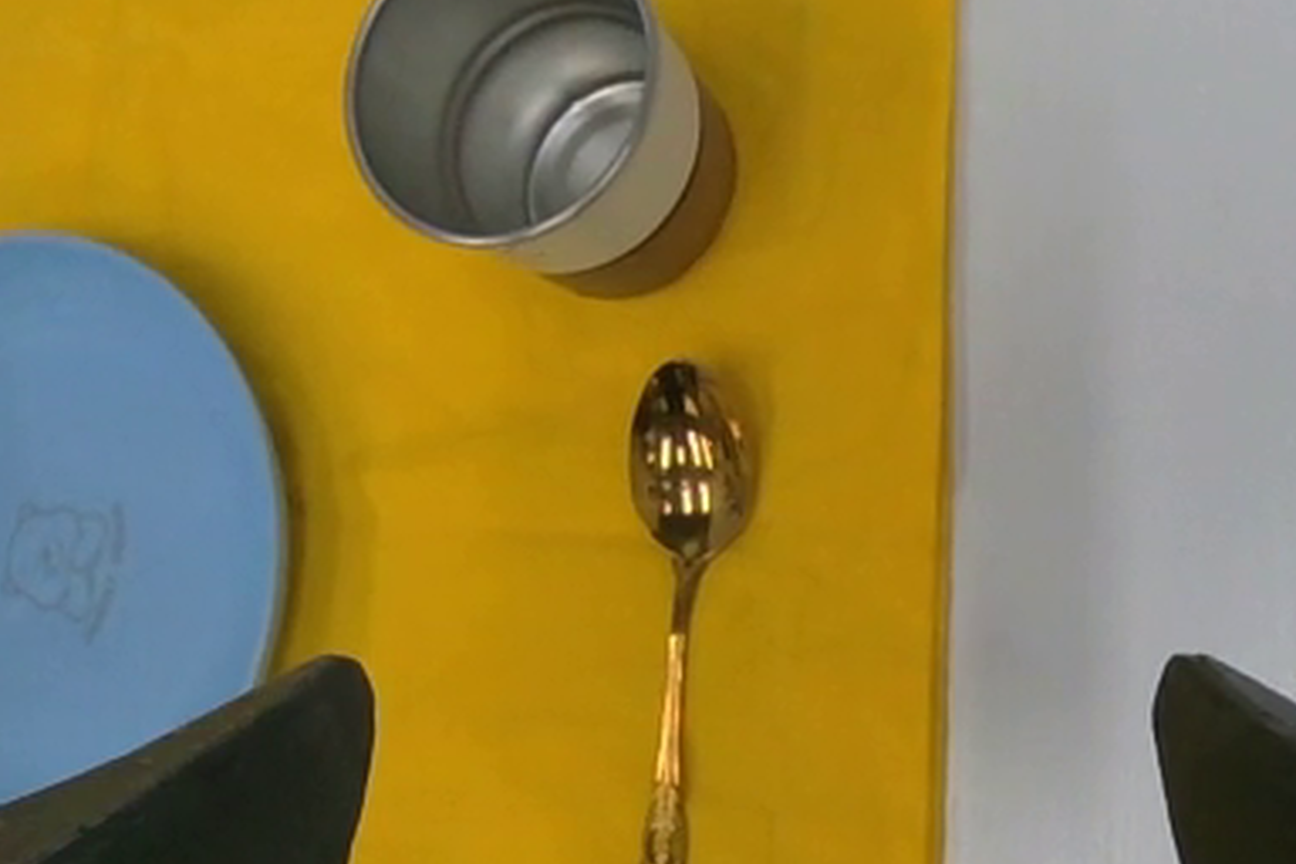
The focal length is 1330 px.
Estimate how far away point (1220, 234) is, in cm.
33.3
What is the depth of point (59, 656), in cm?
40.5
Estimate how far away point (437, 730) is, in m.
0.375
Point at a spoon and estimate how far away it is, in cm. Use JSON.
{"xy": [693, 484], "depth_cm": 34.4}
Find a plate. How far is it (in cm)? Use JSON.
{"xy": [18, 511], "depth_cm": 41.4}
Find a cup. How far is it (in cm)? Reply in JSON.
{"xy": [534, 123], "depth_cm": 37.4}
